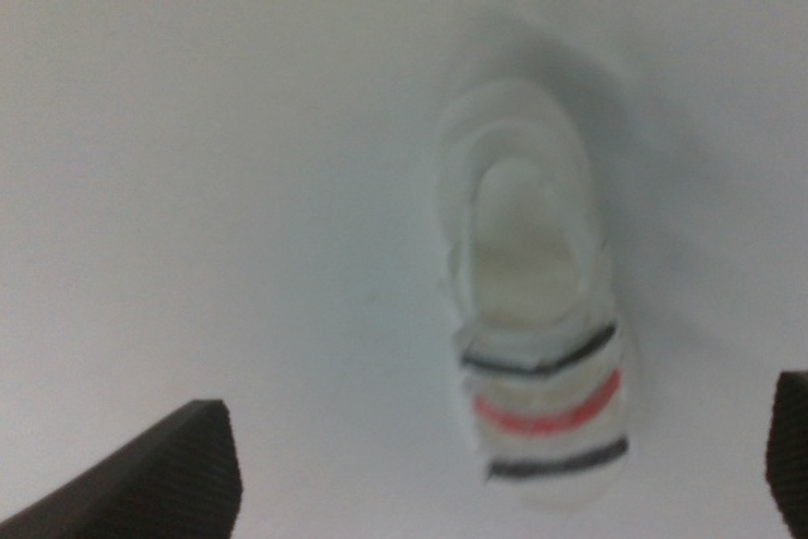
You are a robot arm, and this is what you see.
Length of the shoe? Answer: 14.2 cm.
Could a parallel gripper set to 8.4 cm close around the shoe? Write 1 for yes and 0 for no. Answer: 1
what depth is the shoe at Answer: 17.3 cm.
